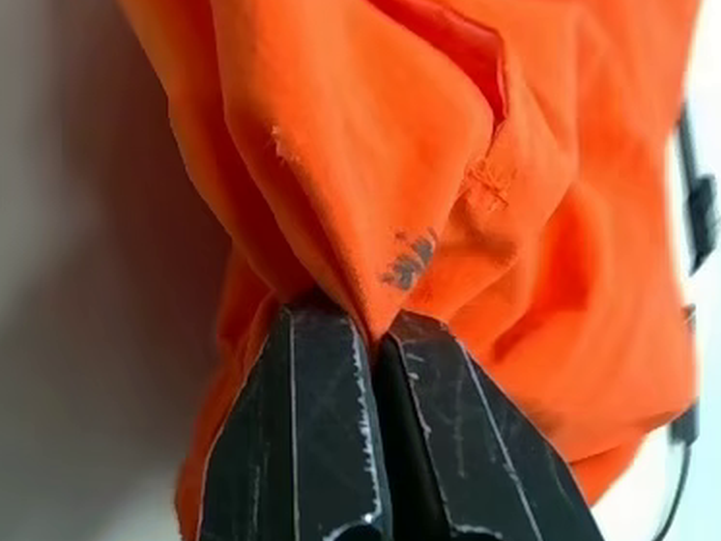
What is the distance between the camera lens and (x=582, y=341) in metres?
0.138

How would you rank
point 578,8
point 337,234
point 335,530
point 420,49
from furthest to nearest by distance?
point 578,8 → point 420,49 → point 337,234 → point 335,530

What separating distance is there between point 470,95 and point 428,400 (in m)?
0.055

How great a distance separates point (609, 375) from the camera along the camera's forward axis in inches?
5.69

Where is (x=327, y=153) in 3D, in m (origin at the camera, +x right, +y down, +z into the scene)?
(-0.003, -0.012, 0.080)

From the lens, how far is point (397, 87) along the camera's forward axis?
0.105m

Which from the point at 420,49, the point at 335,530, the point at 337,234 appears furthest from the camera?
the point at 420,49

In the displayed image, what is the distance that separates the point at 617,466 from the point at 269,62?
0.412 ft

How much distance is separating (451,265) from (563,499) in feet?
0.173

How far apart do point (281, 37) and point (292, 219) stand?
0.062 feet

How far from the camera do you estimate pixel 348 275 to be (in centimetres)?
8.1

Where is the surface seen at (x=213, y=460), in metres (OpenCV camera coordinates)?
(-0.013, 0.017, 0.067)

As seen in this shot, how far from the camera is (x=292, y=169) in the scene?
79 mm

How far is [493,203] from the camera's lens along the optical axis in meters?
0.115

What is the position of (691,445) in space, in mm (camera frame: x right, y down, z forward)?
(247, 131, 592)

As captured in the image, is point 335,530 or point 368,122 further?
point 368,122

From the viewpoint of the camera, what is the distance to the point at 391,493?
68 millimetres

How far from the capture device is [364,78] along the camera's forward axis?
0.336 ft

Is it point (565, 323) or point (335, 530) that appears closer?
point (335, 530)

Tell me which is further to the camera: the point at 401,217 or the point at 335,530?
the point at 401,217

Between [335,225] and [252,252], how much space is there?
0.051 ft

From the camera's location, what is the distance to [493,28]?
0.125m
